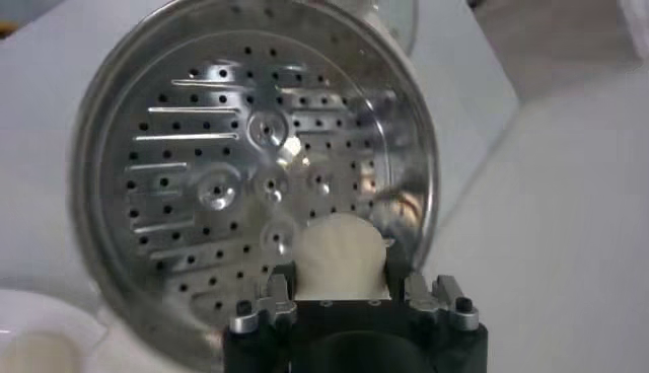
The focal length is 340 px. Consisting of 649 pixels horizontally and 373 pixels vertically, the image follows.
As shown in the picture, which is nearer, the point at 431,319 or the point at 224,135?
the point at 431,319

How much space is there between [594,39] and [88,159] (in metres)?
0.986

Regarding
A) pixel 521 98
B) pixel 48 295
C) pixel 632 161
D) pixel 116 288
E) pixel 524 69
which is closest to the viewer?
pixel 116 288

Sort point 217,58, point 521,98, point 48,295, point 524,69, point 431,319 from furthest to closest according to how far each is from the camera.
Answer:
point 524,69 > point 521,98 > point 48,295 > point 217,58 > point 431,319

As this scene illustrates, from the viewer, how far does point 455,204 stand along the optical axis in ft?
2.119

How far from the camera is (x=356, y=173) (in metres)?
0.367

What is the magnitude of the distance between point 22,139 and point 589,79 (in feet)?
3.029

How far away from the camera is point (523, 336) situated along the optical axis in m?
0.412

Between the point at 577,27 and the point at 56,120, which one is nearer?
the point at 56,120

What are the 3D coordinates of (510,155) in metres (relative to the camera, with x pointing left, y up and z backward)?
(-0.363, 0.073, -0.657)

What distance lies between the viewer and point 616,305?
37.4 cm

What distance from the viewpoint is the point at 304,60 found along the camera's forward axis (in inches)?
13.17

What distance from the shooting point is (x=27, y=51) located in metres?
0.348

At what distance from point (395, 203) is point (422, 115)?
0.101 meters

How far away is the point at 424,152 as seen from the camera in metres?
0.335

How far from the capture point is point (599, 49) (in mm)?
712

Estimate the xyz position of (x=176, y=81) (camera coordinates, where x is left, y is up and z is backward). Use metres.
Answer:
(0.126, 0.093, -0.278)

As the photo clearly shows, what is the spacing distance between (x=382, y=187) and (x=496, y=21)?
117.9cm

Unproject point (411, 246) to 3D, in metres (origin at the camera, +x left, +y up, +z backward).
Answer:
(-0.086, -0.055, -0.341)

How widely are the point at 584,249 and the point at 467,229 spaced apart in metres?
0.179

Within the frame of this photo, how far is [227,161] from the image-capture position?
300 mm

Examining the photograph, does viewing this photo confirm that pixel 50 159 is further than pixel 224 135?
Yes

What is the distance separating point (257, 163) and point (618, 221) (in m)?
0.473
